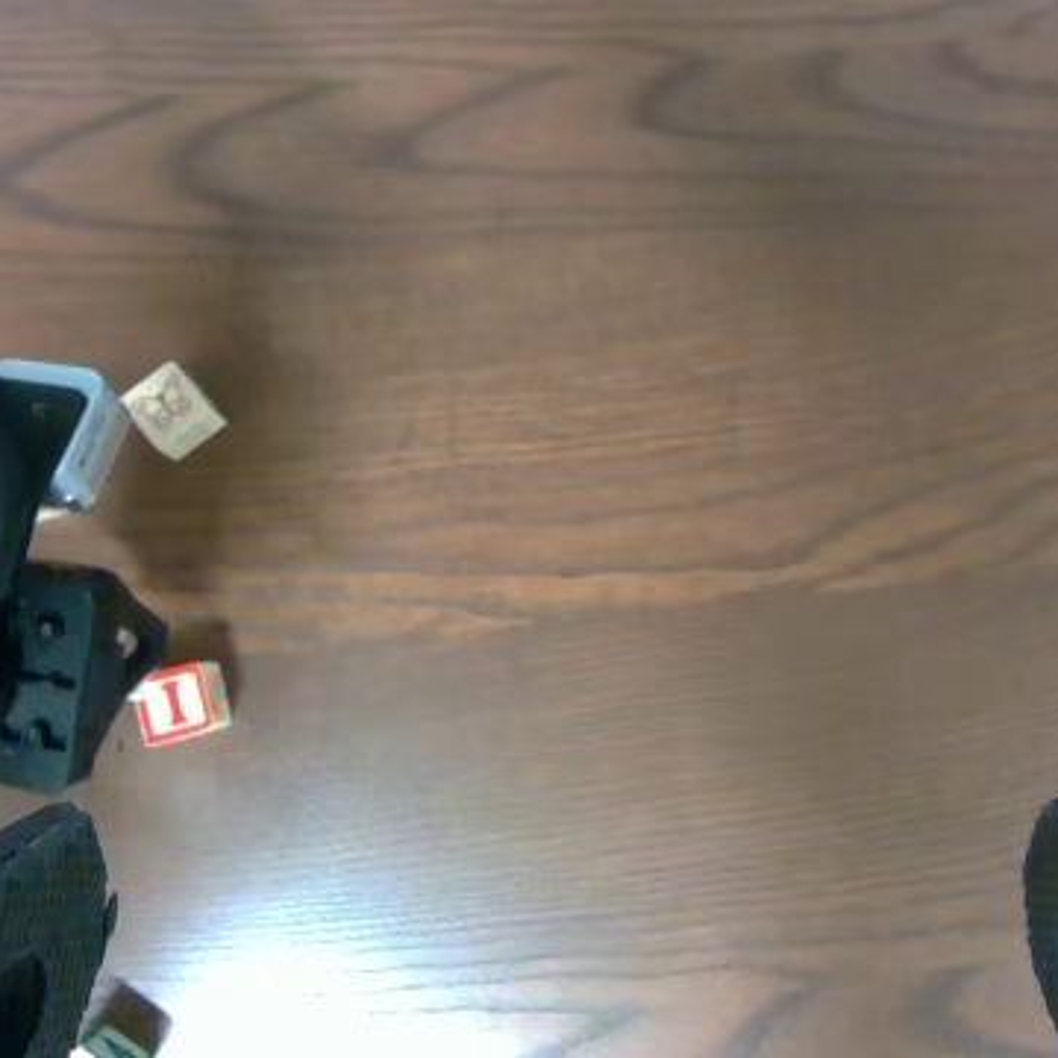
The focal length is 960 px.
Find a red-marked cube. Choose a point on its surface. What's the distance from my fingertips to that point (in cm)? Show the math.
Where the fingertips would meet: pixel (550, 875), depth ≈ 9.5 cm
Red-marked cube: pixel (180, 700), depth ≈ 41.3 cm
Forward = object depth − fingertip depth = 41.3 − 9.5 = 31.8 cm
Right of the fingertips ≈ -16.1 cm
Down from the fingertips ≈ 4.1 cm
Distance = √(forward² + right² + down²) = √(31.8² + (-16.1)² + 4.1²) = 35.9 cm
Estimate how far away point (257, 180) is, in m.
0.48
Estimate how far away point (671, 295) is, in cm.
48.2
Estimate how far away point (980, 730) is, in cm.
45.9
